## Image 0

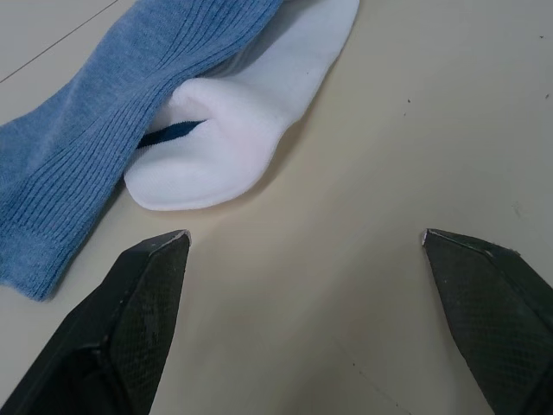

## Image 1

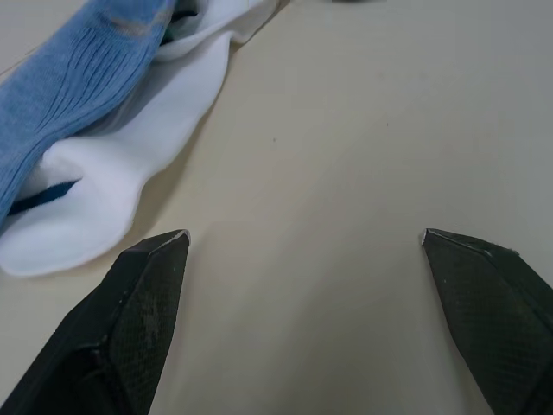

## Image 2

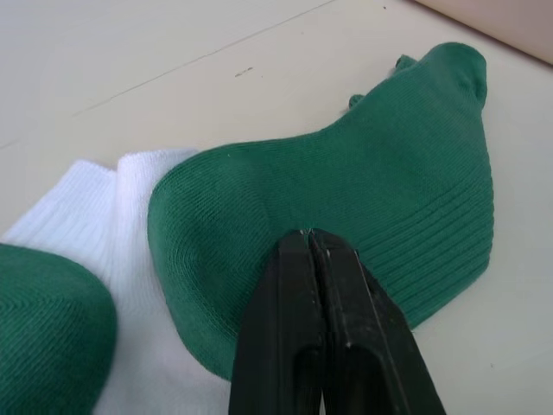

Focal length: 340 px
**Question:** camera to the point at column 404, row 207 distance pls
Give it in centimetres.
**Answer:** Its depth is about 11.4 cm.

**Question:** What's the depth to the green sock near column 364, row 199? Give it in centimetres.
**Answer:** It's roughly 11.4 cm from the lens.

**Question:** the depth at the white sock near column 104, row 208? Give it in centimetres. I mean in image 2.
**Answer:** The white sock near column 104, row 208 sits about 10.6 cm away.

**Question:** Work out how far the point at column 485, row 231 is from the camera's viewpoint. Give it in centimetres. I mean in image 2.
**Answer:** I'd say 11.3 cm.

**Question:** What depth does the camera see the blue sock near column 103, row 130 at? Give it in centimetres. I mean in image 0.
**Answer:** The blue sock near column 103, row 130 sits about 13.5 cm away.

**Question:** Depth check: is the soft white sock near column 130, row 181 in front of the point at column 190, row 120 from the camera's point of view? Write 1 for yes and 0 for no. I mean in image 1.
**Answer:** 1

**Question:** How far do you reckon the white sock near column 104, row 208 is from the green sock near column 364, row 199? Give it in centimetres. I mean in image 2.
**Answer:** ~8.3 cm

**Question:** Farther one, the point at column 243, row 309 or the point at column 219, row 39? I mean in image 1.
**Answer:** The point at column 219, row 39 is deeper.

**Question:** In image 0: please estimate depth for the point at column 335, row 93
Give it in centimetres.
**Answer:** The depth is 13.2 cm.

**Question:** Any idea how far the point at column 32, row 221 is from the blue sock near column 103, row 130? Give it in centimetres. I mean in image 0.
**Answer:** They're about 4.4 cm apart.

